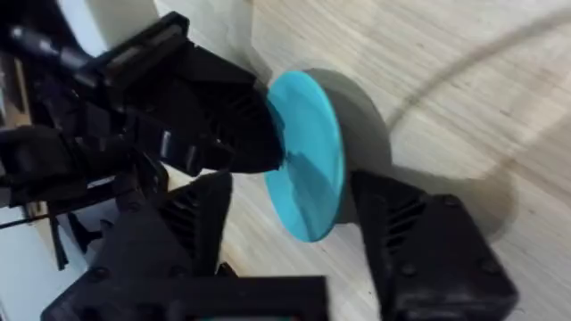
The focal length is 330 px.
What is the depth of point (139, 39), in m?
0.205
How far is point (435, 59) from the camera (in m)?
0.170
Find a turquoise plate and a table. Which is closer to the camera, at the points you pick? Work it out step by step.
Turquoise plate: at (307, 165), depth ≈ 21.9 cm
Table: at (446, 89), depth ≈ 17.0 cm
Comparison: 17.0 < 21.9
Answer: table
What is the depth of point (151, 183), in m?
0.439
